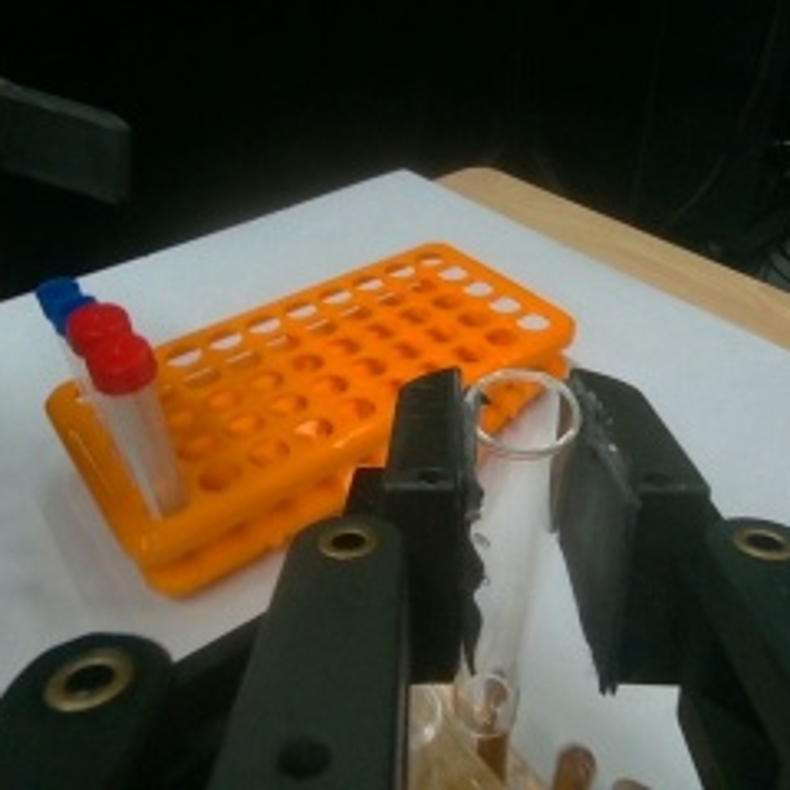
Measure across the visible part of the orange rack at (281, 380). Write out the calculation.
Real size ≈ 23.7 cm
Opposite edges: (99, 502), (523, 290)
Apparent size = √((523 − 99)² + (502 − 290)²) = 474 px
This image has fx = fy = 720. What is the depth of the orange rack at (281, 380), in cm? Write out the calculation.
Depth = focal length × real size / apparent size = 720 × 23.7 / 474 = 36.0 cm
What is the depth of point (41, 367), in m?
0.430
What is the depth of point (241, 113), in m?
1.148
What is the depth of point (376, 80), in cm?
136.0
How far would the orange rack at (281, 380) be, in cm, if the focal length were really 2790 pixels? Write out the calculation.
Depth = focal length × real size / apparent size = 2790 × 23.7 / 474 = 139.5 cm
